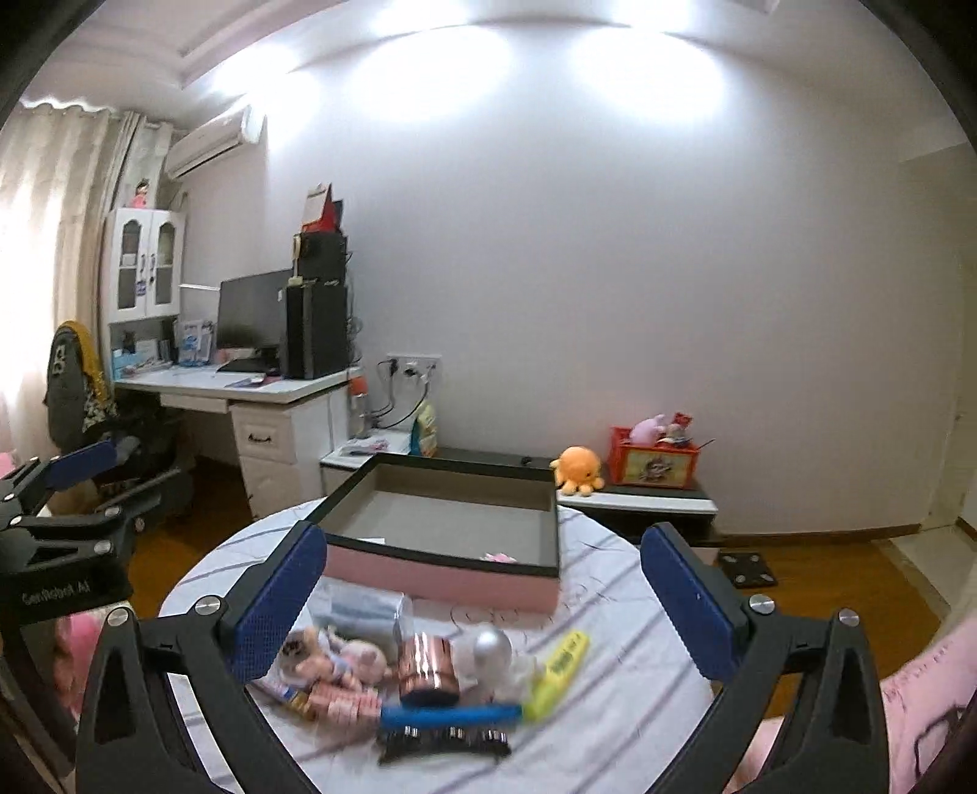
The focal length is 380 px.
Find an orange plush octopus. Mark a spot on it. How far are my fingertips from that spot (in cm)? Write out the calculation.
Where the fingertips would meet: at (483, 522), depth ≈ 12.9 cm
Orange plush octopus: at (576, 466), depth ≈ 125.3 cm
Forward = object depth − fingertip depth = 125.3 − 12.9 = 112.4 cm
Right of the fingertips ≈ 32.8 cm
Down from the fingertips ≈ 12.8 cm
Straight-line distance = √(forward² + right² + down²) = √(112.4² + 32.8² + 12.8²) = 117.8 cm
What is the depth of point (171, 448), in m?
1.466
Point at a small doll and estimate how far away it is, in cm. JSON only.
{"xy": [333, 656], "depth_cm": 21.7}
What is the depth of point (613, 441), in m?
1.405
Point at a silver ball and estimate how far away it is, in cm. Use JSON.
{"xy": [494, 650], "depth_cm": 22.9}
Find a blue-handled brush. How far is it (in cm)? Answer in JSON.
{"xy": [449, 714], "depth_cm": 20.4}
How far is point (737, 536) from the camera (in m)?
1.473
